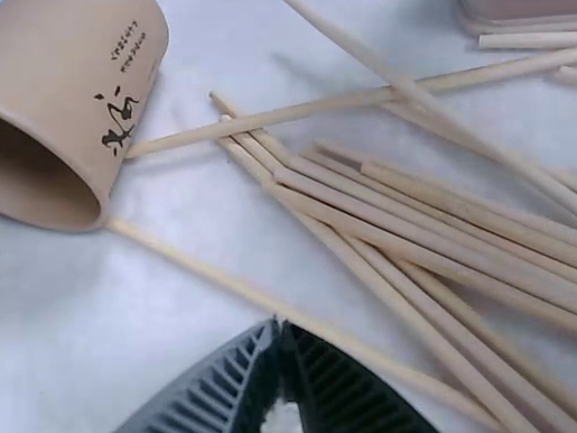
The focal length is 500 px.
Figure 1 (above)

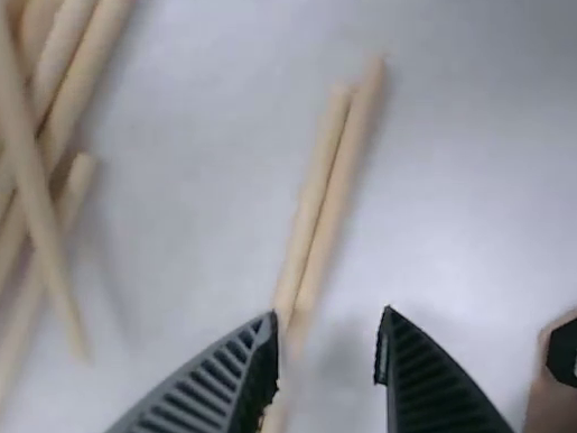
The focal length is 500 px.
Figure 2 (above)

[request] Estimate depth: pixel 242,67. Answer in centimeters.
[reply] 12.6 centimeters
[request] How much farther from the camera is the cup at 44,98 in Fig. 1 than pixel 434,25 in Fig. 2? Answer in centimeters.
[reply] 3.1 centimeters
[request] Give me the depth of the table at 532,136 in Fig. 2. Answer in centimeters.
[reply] 13.0 centimeters
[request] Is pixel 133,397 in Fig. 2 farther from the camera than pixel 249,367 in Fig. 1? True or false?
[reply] True
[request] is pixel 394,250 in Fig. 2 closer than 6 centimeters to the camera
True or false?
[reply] False
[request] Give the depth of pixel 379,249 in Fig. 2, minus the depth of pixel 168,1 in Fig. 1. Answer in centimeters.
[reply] -11.5 centimeters
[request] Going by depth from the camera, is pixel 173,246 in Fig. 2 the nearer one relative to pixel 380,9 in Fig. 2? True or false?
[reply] False
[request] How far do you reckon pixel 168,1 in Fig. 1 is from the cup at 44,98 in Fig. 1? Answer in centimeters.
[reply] 12.6 centimeters
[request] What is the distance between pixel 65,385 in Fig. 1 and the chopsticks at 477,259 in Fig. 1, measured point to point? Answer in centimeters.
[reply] 14.6 centimeters
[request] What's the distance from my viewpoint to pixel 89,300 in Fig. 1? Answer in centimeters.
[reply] 19.0 centimeters
